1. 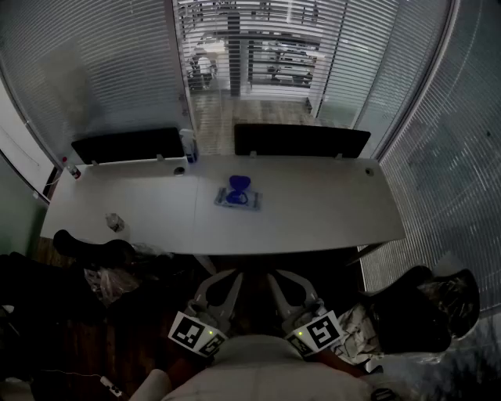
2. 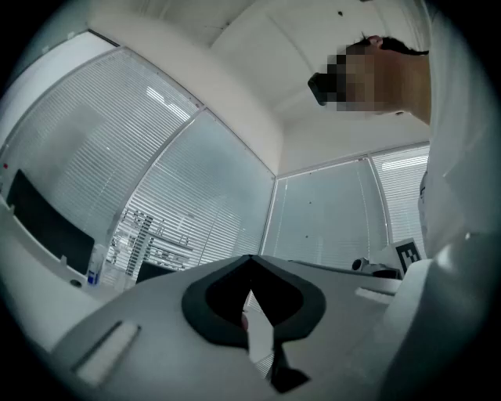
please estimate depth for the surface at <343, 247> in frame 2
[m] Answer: 0.746 meters
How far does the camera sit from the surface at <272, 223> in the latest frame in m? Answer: 1.320 meters
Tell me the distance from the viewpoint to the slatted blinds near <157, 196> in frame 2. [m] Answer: 0.632 meters
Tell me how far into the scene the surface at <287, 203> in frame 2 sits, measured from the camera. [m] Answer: 1.315 meters
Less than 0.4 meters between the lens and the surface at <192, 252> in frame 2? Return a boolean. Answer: False
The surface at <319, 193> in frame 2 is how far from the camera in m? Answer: 1.100 meters
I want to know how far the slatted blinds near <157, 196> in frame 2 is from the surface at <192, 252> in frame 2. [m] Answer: 0.449 meters
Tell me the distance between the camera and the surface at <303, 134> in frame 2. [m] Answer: 1.704 meters
